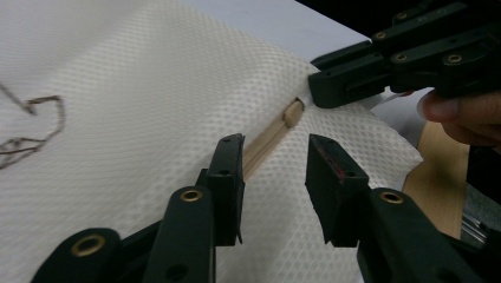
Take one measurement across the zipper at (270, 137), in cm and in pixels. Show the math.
Actual size ≈ 1.0 cm
Opposite edges: (263, 131), (277, 144)
Apparent size = √((277 - 263)² + (144 - 131)²) = 19 px
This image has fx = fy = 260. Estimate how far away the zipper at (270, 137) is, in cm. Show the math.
Depth = focal length · actual size / apparent size = 260 · 1.0 / 19 = 13.7 cm
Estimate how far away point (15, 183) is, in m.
0.131
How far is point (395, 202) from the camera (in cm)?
6.4
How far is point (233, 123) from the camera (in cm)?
12.0
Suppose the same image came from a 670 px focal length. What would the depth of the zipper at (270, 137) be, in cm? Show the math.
Depth = focal length · actual size / apparent size = 670 · 1.0 / 19 = 35.3 cm
